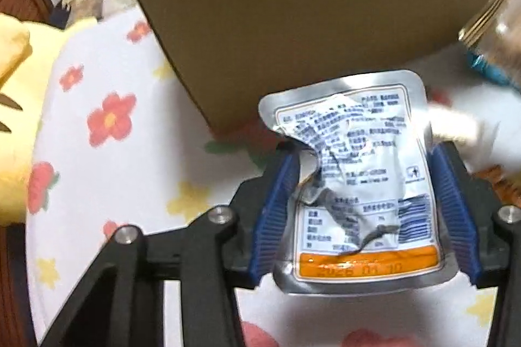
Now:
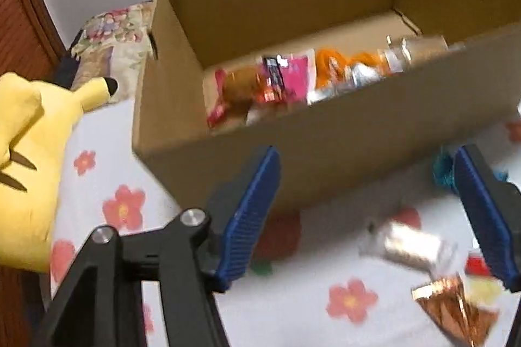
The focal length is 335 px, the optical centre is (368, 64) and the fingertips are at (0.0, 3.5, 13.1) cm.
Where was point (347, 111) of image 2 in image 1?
out of view
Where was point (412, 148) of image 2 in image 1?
[433, 30]
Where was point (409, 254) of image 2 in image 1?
[447, 136]
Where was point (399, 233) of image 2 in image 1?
[434, 111]
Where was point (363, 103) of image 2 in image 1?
out of view
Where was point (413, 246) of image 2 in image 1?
[449, 129]
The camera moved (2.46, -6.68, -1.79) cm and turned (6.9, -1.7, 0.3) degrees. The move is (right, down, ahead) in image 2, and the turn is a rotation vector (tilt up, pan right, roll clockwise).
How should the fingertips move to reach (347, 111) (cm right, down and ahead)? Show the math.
Match in image 1: out of view, so can't triangulate
Estimated depth: about 18.9 cm
Right of the camera = (x - centre x) * depth / focal length = (347 - 368) * 18.9 / 335 = -1.2 cm
Down from the camera = (y - centre y) * depth / focal length = (111 - 64) * 18.9 / 335 = 2.7 cm
Offset = (right, down, depth) - fingertips = (-1.2, 2.7, 18.9) - (0.0, 3.5, 13.1) = (-1.2, -0.8, 5.8) cm
Is that point where the fingertips would close? no
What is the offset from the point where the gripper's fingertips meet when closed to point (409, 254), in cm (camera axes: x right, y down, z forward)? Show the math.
Match in image 1: (447, 136)
Lens distortion: too large to triangulate
Estimated depth: about 20.7 cm
Right of the camera: about 2.9 cm
Down from the camera: about 13.4 cm
Offset = (right, down, depth) - fingertips = (2.9, 13.4, 20.7) - (0.0, 3.5, 13.1) = (2.9, 9.9, 7.6) cm
Is that point where the fingertips would close? no
